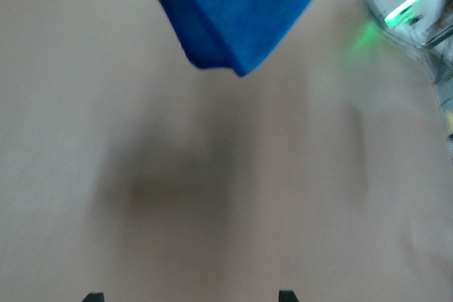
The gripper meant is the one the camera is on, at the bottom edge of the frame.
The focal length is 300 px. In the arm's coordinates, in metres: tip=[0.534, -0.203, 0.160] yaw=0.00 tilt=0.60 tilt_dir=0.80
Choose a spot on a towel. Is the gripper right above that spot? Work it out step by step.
Towel: pixel (221, 33)
Spot straight below the gripper: (135, 294)
Offset right in the picture: about -0.018 m (as if seen from straight overhead; perspective puts the point's pixel right of the landing spot)
Offset up in the picture: about 0.107 m
Picture right, in the arm's axes = (cos(yaw), sin(yaw)) = (cos(0.00), sin(0.00)) = (1.000, 0.000)
Picture up, in the arm's axes = (-sin(yaw), cos(yaw)) = (0.000, 1.000)
Move = offset right * picture right + offset up * picture up = -0.018 * (1.000, 0.000) + 0.107 * (0.000, 1.000) = (-0.018, 0.107) m
Target = tip + move = (0.534, -0.203) + (-0.018, 0.107) = (0.516, -0.096) m
Distance to move = sqrt((-0.018)^2 + 0.107^2) = 0.109 m
Lined up (within 0.02 m)? 0.109 >= 0.02, so no
